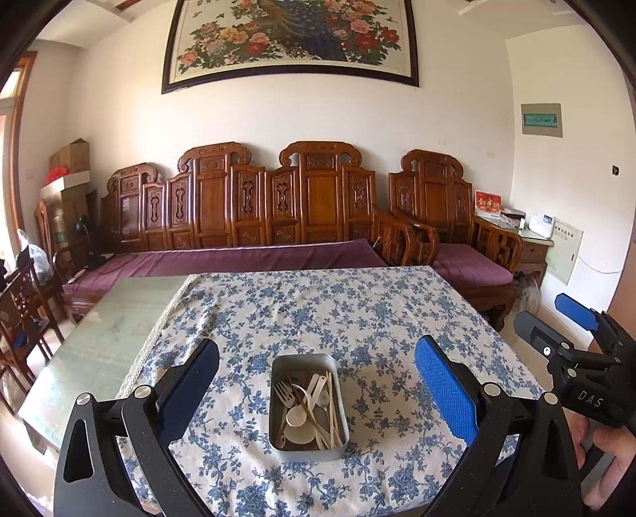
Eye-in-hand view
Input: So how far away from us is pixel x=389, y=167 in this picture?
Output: roughly 5.0 feet
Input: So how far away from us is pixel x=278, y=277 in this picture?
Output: roughly 2.9 feet
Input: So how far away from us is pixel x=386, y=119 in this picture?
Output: roughly 4.5 feet
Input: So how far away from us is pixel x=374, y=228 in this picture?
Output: roughly 5.0 feet
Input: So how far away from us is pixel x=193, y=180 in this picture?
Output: roughly 4.6 feet
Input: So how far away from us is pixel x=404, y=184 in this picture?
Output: roughly 5.0 feet
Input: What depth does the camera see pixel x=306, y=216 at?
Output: roughly 5.0 feet
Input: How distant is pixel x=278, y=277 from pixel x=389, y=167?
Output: roughly 3.8 feet
